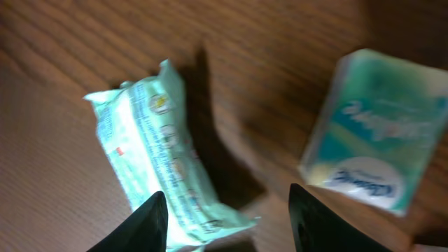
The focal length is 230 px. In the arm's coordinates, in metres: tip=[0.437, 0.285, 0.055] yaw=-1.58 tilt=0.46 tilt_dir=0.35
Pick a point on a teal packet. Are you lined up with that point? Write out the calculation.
Teal packet: at (379, 129)
Going straight down, the gripper lands at: (236, 176)
Offset right in the image ≈ 0.072 m
Offset up in the image ≈ 0.033 m
Image right, in the arm's axes = (cos(yaw), sin(yaw)) = (cos(-1.58), sin(-1.58)) = (-0.009, -1.000)
Image up, in the arm's axes = (-sin(yaw), cos(yaw)) = (1.000, -0.009)
Move = offset right × image right + offset up × image up = 0.072 × (-0.009, -1.000) + 0.033 × (1.000, -0.009) = (0.032, -0.072) m
Goal = tip + move = (0.437, 0.285) + (0.032, -0.072) = (0.469, 0.213) m
Distance to move = √(0.032² + (-0.072)²) = 0.079 m
Lined up (within 0.02 m)? 0.079 ≥ 0.02, so no
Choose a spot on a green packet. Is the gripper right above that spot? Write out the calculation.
Green packet: at (143, 136)
Going straight down, the gripper lands at: (236, 176)
Offset right in the image ≈ -0.046 m
Offset up in the image ≈ 0.028 m
Image right, in the arm's axes = (cos(yaw), sin(yaw)) = (cos(-1.58), sin(-1.58)) = (-0.009, -1.000)
Image up, in the arm's axes = (-sin(yaw), cos(yaw)) = (1.000, -0.009)
Move = offset right × image right + offset up × image up = -0.046 × (-0.009, -1.000) + 0.028 × (1.000, -0.009) = (0.028, 0.046) m
Goal = tip + move = (0.437, 0.285) + (0.028, 0.046) = (0.465, 0.331) m
Distance to move = √(0.028² + 0.046²) = 0.054 m
Lined up (within 0.02 m)? 0.054 ≥ 0.02, so no
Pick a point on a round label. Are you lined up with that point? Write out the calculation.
Round label: at (365, 178)
Going straight down, the gripper lands at: (236, 176)
Offset right in the image ≈ 0.067 m
Offset up in the image ≈ 0.009 m
Image right, in the arm's axes = (cos(yaw), sin(yaw)) = (cos(-1.58), sin(-1.58)) = (-0.009, -1.000)
Image up, in the arm's axes = (-sin(yaw), cos(yaw)) = (1.000, -0.009)
Move = offset right × image right + offset up × image up = 0.067 × (-0.009, -1.000) + 0.009 × (1.000, -0.009) = (0.008, -0.067) m
Goal = tip + move = (0.437, 0.285) + (0.008, -0.067) = (0.445, 0.218) m
Distance to move = √(0.008² + (-0.067)²) = 0.067 m
Lined up (within 0.02 m)? 0.067 ≥ 0.02, so no
